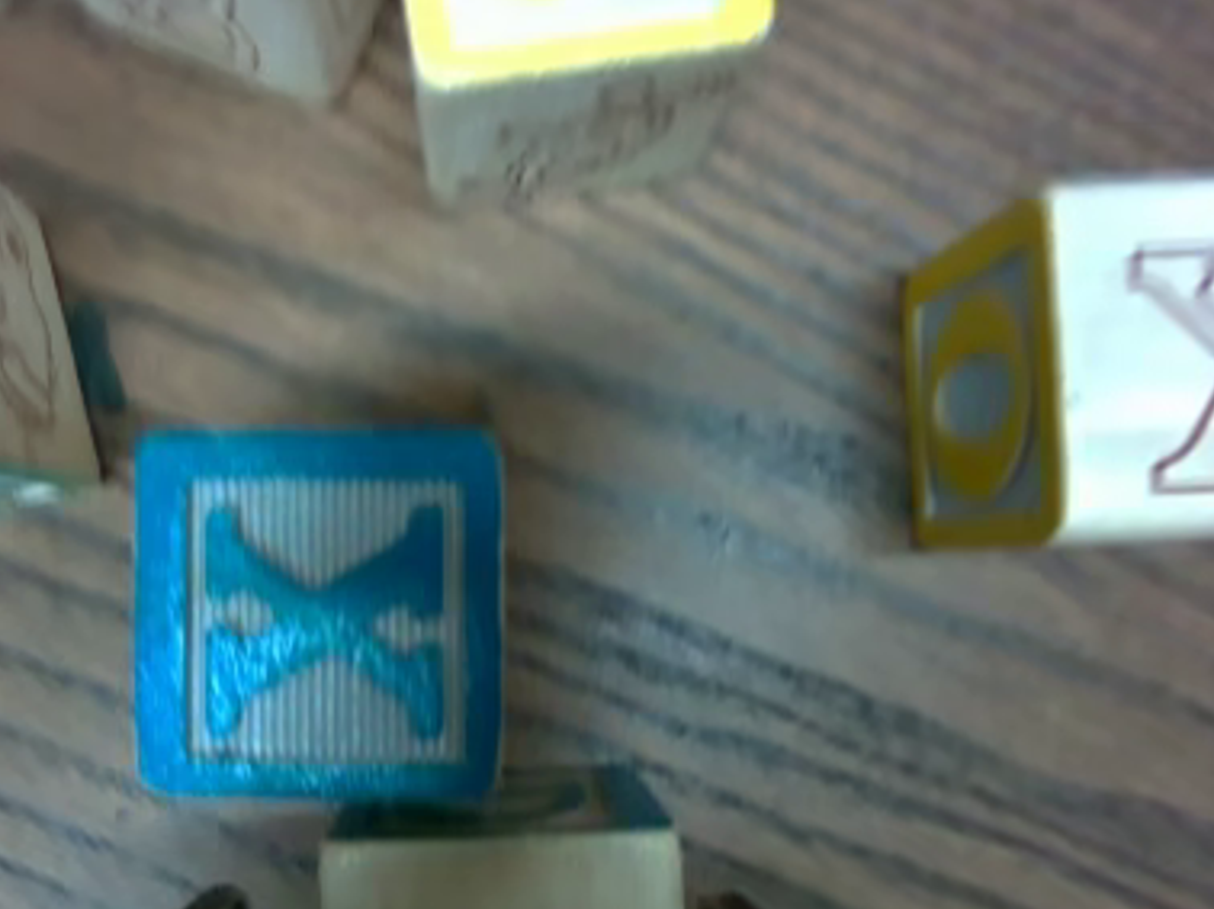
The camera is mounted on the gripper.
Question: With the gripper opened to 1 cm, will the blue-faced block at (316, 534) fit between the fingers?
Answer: No.

